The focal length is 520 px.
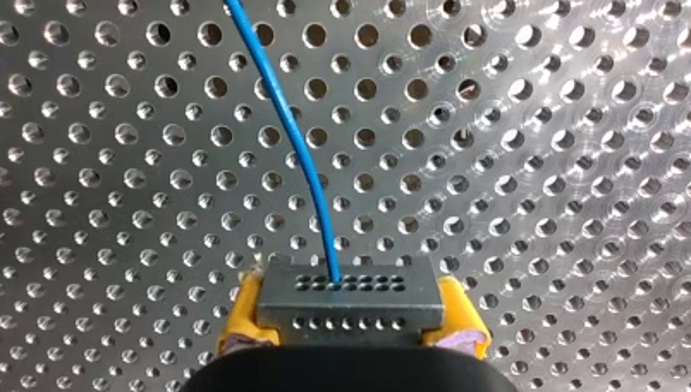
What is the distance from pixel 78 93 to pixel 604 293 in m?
0.247

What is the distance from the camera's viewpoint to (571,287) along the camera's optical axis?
241 mm

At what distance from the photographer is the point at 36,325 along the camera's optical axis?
0.862ft

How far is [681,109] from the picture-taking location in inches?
8.11

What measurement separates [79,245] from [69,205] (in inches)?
0.80

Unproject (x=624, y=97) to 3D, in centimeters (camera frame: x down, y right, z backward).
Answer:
(-3.9, 11.1, -20.8)

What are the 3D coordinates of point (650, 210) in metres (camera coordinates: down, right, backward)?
(0.006, 0.131, -0.224)

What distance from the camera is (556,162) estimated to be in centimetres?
21.7

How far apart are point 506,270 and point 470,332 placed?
14.2 cm

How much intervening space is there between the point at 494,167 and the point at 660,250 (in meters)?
0.087

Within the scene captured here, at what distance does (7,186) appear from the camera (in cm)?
23.1

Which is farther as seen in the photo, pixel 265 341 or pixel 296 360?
pixel 265 341

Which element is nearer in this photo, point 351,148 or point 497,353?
point 351,148

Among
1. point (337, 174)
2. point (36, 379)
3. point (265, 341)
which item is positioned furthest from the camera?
point (36, 379)

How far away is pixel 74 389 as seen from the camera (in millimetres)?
279

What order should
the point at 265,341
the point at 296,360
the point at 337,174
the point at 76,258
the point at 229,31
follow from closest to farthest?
the point at 296,360
the point at 265,341
the point at 229,31
the point at 337,174
the point at 76,258

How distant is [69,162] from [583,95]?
215 mm

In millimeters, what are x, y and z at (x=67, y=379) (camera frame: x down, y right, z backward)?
(100, -152, -281)

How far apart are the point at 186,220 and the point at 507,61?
0.154 meters

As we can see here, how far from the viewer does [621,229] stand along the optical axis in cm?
22.8

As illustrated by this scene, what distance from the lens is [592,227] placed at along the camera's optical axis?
234mm

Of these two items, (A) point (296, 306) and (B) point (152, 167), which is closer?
(A) point (296, 306)

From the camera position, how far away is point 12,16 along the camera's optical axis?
0.660 feet
